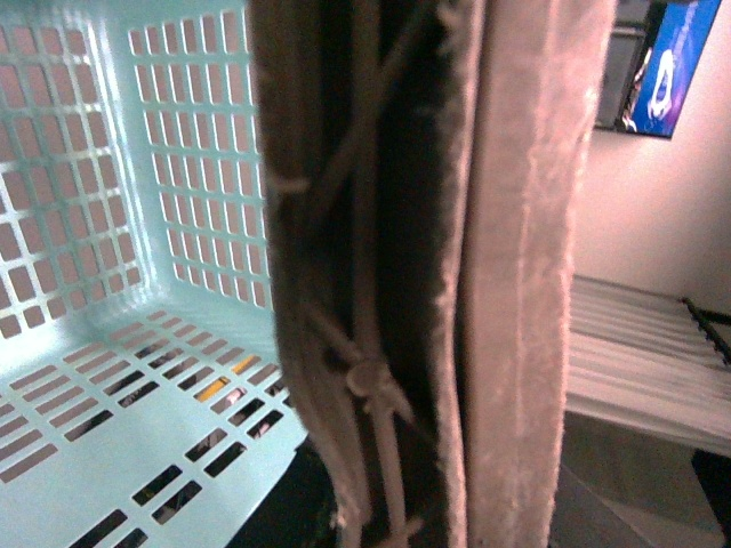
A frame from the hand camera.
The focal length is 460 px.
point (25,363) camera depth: 29 cm.
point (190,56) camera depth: 26 cm.
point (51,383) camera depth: 28 cm.
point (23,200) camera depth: 27 cm.
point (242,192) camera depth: 29 cm.
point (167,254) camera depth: 34 cm.
